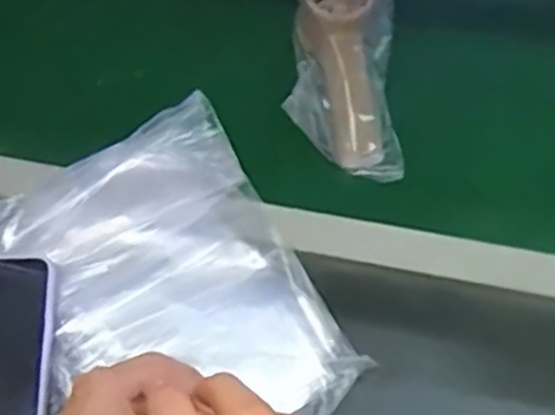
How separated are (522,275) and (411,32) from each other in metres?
0.203

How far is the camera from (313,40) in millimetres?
610

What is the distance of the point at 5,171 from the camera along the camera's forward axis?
57.3 centimetres

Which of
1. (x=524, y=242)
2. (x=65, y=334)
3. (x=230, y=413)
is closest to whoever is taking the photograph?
(x=230, y=413)

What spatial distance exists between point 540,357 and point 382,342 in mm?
104

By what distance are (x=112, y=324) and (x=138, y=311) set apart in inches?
0.75

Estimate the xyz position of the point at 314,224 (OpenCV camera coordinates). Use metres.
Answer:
(0.027, 0.012, 0.573)

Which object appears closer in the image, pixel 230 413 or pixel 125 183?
pixel 230 413

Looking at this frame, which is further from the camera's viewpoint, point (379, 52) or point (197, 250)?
point (379, 52)

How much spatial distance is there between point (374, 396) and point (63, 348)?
0.207 metres

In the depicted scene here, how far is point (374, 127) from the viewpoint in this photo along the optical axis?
23.32 inches

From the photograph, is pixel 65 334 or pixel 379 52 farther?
pixel 379 52

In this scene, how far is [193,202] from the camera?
21.97 inches

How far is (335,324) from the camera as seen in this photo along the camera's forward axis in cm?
54.3

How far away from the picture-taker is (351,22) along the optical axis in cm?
60.9

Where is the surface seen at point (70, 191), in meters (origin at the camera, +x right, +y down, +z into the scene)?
(-0.146, -0.011, 0.557)

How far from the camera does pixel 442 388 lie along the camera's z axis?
527 mm

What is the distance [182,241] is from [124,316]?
0.066 meters

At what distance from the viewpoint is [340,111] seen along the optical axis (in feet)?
1.938

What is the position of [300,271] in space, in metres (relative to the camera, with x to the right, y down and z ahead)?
(0.016, 0.045, 0.553)

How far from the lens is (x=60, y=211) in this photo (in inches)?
21.82

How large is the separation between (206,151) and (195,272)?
0.281 feet

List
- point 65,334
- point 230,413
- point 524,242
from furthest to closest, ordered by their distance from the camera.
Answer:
1. point 524,242
2. point 65,334
3. point 230,413
